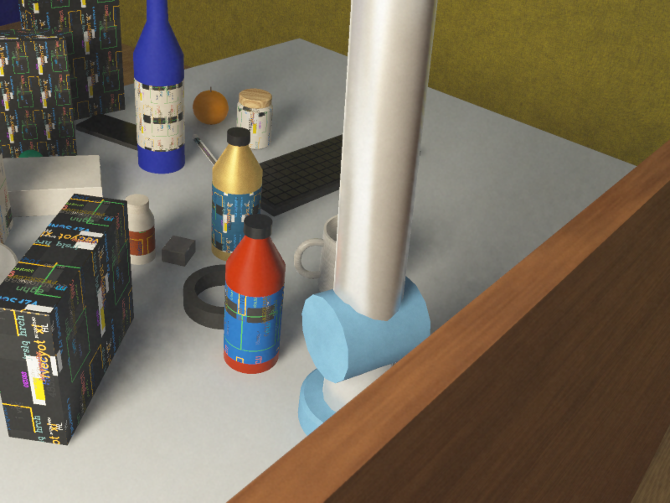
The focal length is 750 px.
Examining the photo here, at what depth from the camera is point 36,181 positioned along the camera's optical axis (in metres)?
1.076

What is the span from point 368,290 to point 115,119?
0.837 m

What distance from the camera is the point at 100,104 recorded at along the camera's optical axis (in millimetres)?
1369

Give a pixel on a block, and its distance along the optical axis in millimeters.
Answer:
[178, 251], 1006 millimeters

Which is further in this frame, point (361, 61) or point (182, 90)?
point (182, 90)

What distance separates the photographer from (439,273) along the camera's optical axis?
3.488ft

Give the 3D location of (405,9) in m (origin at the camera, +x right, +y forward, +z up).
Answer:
(0.053, 0.564, 0.182)

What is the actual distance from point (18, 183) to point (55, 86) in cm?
18.2

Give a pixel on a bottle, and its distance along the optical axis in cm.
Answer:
(234, 192), 97.3 cm

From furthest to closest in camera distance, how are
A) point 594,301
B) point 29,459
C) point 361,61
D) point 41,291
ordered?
point 29,459, point 41,291, point 361,61, point 594,301

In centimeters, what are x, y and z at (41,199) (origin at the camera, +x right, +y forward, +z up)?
(-41.8, 106.7, 7.4)

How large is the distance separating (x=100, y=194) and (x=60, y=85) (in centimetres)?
20.6

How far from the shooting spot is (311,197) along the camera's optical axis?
3.896 feet

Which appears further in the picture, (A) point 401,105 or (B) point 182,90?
(B) point 182,90

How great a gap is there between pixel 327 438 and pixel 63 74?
41.58 inches

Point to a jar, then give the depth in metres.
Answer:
(255, 116), 1.282 metres

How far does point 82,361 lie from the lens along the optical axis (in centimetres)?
75.3

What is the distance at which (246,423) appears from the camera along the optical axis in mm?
793

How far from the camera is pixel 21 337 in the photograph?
67.0cm

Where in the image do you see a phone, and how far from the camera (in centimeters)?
(110, 130), 131.3 centimeters

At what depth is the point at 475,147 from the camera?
1427mm
